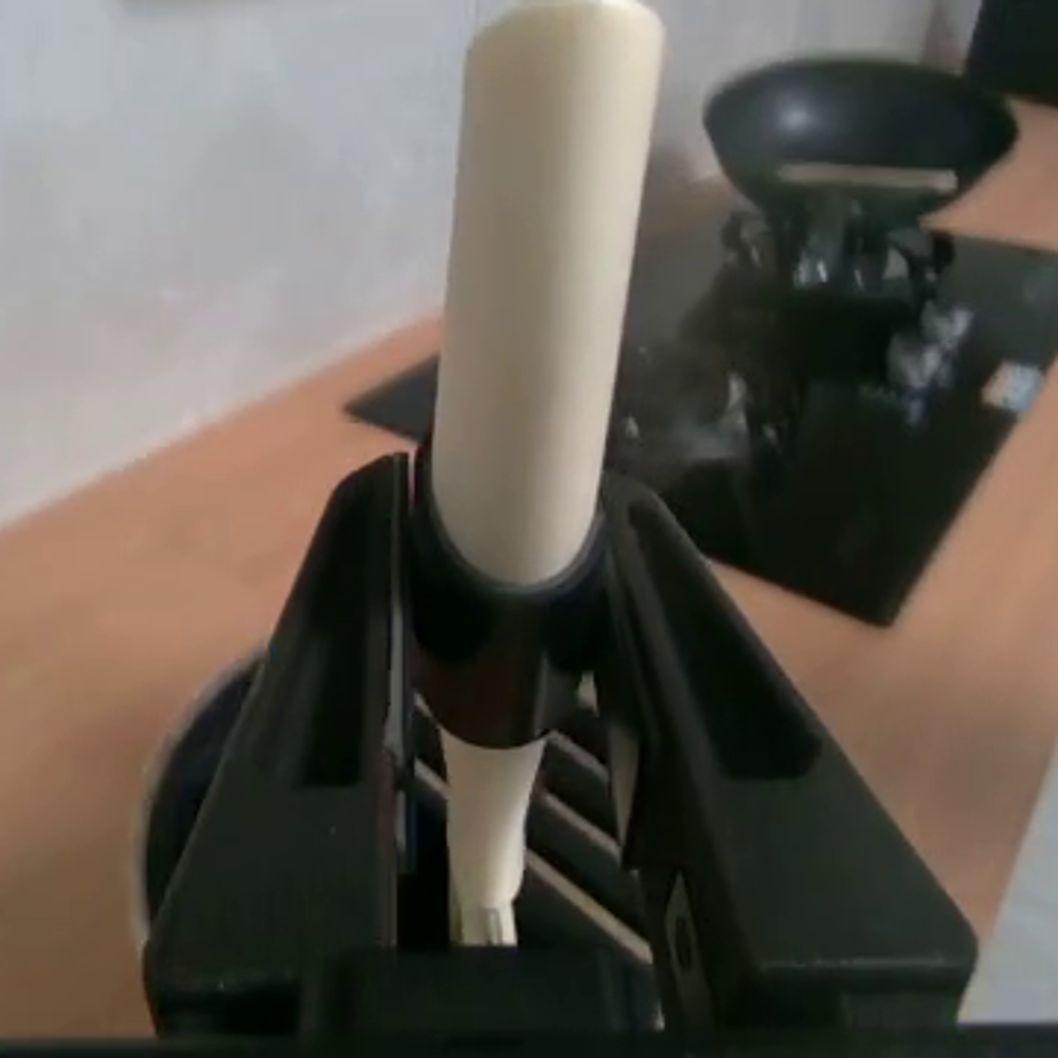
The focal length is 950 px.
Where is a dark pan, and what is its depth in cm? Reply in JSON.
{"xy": [856, 133], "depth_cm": 97.2}
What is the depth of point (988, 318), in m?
0.825
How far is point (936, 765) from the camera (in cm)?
45.1
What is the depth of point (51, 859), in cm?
40.1
